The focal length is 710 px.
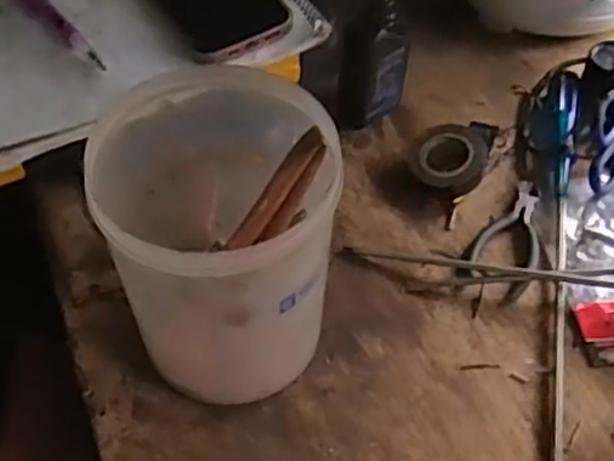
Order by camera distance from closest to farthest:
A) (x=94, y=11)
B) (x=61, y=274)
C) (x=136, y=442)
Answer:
1. (x=136, y=442)
2. (x=61, y=274)
3. (x=94, y=11)

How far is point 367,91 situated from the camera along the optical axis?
0.607 meters

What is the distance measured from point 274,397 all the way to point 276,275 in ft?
0.473

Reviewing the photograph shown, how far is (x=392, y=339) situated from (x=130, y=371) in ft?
0.618

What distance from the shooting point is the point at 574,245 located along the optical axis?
1.848ft

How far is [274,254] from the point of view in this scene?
35.2 centimetres

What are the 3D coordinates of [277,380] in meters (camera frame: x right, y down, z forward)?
(-0.020, 0.099, 0.462)

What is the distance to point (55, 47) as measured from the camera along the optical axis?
1.806 feet

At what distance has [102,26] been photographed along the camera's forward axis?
569 millimetres

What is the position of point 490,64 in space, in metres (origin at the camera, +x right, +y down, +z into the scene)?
(0.173, -0.156, 0.716)

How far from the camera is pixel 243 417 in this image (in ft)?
1.537

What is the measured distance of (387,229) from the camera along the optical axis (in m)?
0.574

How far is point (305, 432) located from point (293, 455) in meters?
0.018

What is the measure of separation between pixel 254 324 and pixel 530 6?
0.463 m

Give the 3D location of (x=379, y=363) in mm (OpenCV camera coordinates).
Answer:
(50, 94, 500)

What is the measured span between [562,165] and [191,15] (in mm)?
322

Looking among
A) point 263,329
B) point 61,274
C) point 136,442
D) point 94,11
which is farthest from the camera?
point 94,11

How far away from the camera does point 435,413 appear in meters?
0.477

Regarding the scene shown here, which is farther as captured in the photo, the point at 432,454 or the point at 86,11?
the point at 86,11

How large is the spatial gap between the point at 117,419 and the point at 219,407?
6.9cm

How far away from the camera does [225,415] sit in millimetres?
469

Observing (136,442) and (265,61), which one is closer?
(136,442)

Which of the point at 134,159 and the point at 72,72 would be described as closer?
the point at 134,159
